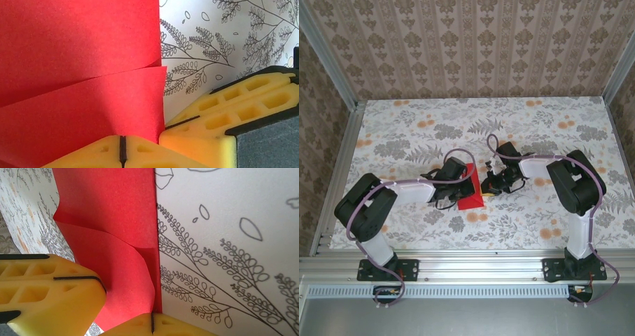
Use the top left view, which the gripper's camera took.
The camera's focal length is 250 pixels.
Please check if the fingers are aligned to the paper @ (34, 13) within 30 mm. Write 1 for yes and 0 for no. 0
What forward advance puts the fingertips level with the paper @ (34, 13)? 0.4 in
